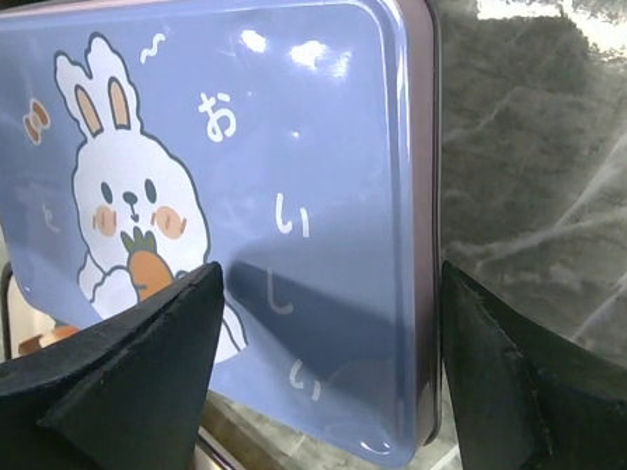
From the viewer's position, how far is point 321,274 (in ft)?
0.42

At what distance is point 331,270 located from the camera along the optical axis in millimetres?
126

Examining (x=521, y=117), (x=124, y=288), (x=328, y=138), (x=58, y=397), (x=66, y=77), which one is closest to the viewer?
(x=58, y=397)

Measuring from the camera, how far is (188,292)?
123mm

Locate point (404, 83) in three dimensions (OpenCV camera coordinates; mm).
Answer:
(17, -28, 101)

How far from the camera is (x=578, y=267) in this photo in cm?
14.0

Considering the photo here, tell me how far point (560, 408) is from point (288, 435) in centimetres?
19.2

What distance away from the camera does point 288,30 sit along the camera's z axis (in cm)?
11.1

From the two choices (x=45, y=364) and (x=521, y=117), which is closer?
(x=45, y=364)

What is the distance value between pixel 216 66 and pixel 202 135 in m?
0.02

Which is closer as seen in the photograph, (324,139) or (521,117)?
(324,139)

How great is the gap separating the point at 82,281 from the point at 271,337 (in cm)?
9.3

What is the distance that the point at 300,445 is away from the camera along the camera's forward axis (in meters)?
0.23

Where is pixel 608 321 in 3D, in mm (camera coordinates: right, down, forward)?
(76, 22, 138)

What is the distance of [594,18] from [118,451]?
0.439ft

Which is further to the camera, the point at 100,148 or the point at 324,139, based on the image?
the point at 100,148

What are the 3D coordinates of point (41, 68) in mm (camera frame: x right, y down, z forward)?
(-84, -52, 173)

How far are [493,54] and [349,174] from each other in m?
0.06

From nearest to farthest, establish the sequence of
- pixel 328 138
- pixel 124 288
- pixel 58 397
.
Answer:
pixel 58 397 → pixel 328 138 → pixel 124 288

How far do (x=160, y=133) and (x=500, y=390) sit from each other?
4.25 inches

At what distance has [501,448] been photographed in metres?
0.09

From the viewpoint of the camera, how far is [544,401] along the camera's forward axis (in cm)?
6.6

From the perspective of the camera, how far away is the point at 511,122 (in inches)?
5.68
